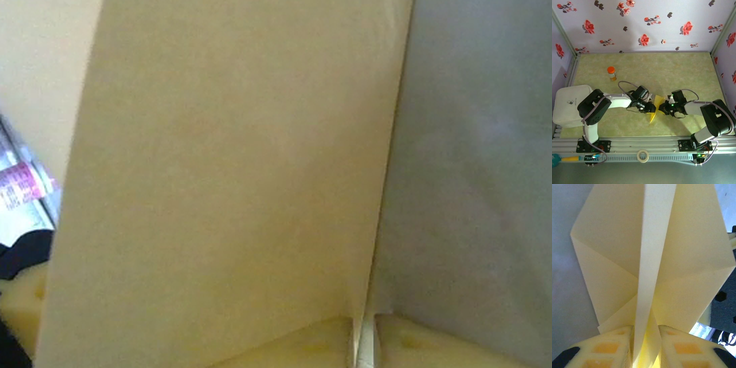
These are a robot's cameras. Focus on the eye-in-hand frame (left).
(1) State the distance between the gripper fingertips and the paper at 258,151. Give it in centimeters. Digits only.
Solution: 4.7
